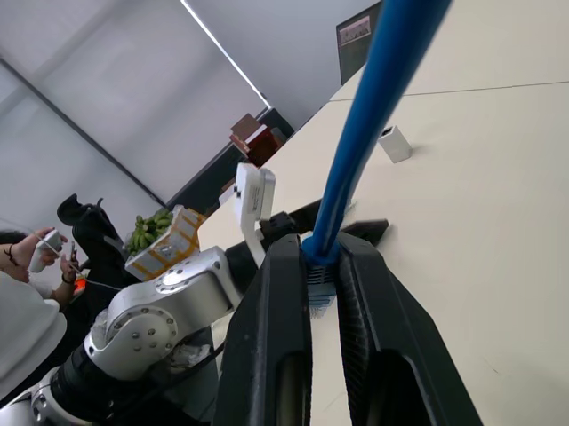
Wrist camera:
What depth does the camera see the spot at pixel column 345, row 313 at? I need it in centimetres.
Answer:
Roughly 7.4 centimeters.
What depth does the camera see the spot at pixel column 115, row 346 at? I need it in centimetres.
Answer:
Roughly 25.3 centimeters.
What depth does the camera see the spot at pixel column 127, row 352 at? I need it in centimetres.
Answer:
Roughly 25.7 centimeters.
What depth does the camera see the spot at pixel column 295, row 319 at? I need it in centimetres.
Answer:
Roughly 6.2 centimeters.
